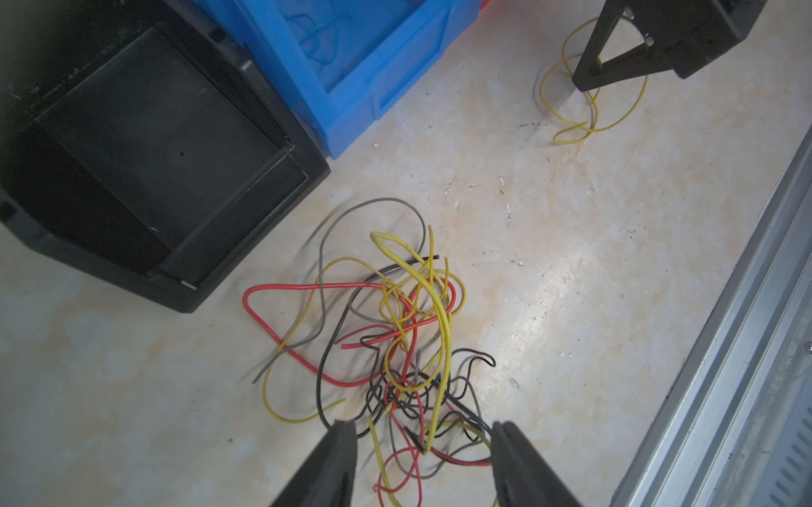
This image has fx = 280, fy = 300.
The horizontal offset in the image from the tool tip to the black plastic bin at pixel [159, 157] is 17 centimetres left.
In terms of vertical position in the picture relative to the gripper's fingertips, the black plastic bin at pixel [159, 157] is further up.
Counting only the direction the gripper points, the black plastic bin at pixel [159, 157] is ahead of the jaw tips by 14 centimetres.
